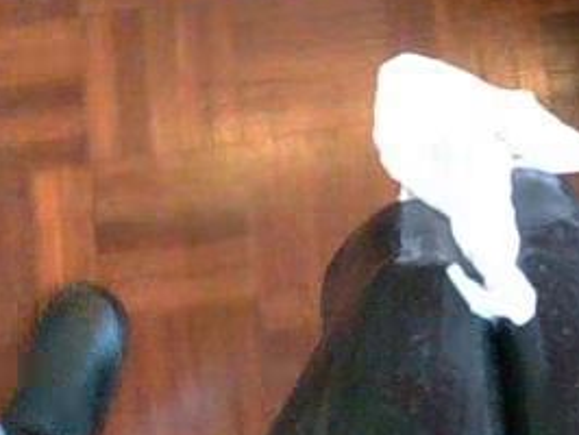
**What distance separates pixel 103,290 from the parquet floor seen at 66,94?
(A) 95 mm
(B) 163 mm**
B

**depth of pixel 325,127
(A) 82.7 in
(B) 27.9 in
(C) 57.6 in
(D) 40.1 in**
B

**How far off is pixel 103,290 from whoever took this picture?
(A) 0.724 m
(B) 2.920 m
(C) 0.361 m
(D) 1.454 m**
A

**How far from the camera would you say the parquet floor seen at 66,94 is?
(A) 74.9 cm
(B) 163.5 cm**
A

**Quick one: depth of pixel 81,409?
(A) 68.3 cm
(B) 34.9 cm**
A

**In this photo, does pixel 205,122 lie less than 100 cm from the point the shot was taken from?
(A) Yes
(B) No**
A

